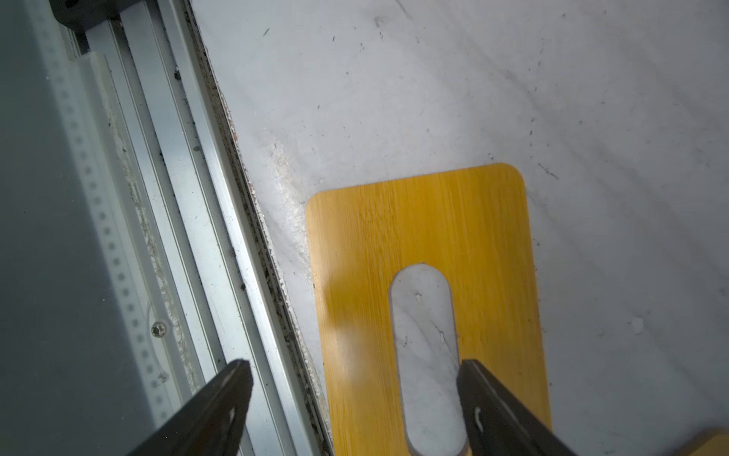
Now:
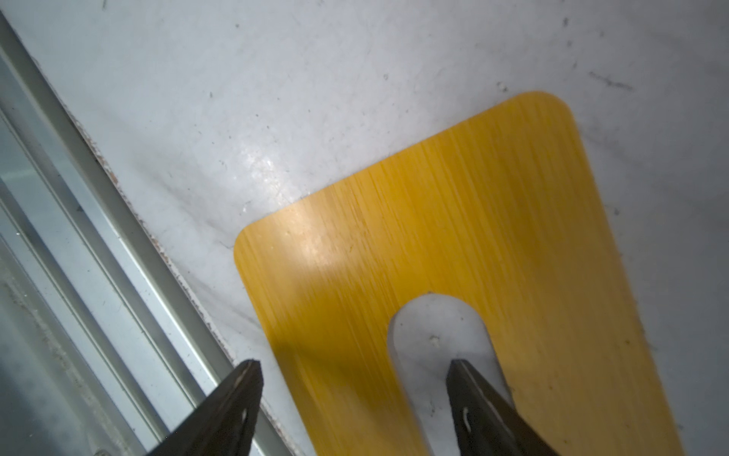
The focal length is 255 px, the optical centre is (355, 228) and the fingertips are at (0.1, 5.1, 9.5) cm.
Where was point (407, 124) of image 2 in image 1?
[433, 160]
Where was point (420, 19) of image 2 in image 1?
[454, 105]
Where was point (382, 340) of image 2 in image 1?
[386, 286]
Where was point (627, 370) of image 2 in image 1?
[526, 337]
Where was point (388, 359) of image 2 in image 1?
[386, 301]
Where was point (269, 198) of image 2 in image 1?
[337, 179]
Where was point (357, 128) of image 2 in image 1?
[403, 154]
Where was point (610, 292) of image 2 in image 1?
[526, 289]
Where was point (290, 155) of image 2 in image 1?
[358, 158]
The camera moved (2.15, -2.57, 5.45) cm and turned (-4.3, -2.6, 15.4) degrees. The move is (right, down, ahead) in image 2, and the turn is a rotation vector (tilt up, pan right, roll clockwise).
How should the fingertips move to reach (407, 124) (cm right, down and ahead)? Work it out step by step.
Match in image 1: (433, 160)
Lens distortion: small, but non-square pixels can throw off triangulation
Estimated depth ≈ 8.9 cm
Right of the camera ≈ 1.8 cm
Down from the camera ≈ -3.4 cm
From the fingertips = (right, down, depth) - fingertips = (1.8, -3.4, 8.9) - (0.1, 5.1, 9.5) = (1.7, -8.5, -0.6) cm
Would closing now pinch that exact spot? no
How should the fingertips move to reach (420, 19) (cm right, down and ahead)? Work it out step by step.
Match in image 1: (454, 105)
Lens distortion: small
With the camera's turn undone = (454, 105) rotated by (4.3, 2.6, -15.4) degrees = (431, 53)
Shift in y = 53 - 19 = 34 px
Pixels from centre = 53 - 228 = -175 px
Depth = (focal length × move down - pixels from centre × move ahead) / shift = (255 × (-2.57) - (-175) × 5.45) / 34 = (-655.35 - (-953.75)) / 34 = 298.4 / 34 = 8.8 cm
Right of the camera ≈ 2.2 cm
Down from the camera ≈ -6.7 cm
From the fingertips = (right, down, depth) - fingertips = (2.2, -6.7, 8.8) - (0.1, 5.1, 9.5) = (2.1, -11.8, -0.7) cm
Would closing now pinch that exact spot? no
